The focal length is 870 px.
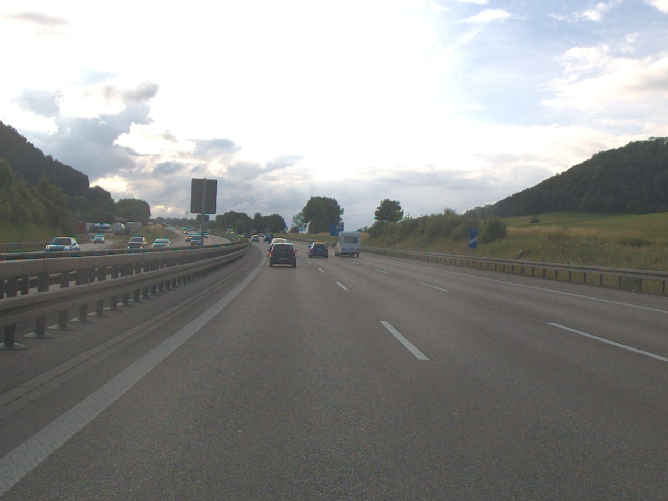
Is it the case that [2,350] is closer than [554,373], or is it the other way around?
[554,373]

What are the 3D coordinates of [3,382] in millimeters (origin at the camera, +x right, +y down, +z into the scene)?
(-3401, 1298, 8924)

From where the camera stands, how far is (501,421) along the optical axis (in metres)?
7.67

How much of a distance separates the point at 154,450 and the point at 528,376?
17.1ft

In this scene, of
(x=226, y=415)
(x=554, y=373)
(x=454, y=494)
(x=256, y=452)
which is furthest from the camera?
(x=554, y=373)

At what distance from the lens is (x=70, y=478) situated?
5545 mm

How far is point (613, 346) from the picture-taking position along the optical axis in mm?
13407

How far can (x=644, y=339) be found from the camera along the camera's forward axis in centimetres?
1458

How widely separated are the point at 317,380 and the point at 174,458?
367 cm

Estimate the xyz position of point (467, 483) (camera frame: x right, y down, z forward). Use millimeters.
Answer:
(859, 1429, 5604)

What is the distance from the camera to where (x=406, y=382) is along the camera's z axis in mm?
9587

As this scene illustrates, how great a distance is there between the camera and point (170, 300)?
21679mm

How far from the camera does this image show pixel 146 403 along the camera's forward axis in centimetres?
816

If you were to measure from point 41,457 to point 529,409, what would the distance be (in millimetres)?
4428

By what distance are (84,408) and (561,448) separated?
4162mm

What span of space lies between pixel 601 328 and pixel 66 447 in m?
12.0

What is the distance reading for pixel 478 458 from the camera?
6223mm

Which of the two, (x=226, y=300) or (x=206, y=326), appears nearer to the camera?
(x=206, y=326)

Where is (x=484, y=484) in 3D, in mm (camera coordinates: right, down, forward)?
(955, 1420, 5544)

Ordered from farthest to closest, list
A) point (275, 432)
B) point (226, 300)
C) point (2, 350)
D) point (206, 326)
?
1. point (226, 300)
2. point (206, 326)
3. point (2, 350)
4. point (275, 432)

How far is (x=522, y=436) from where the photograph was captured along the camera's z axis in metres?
6.96

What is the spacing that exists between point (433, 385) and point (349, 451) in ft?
10.7
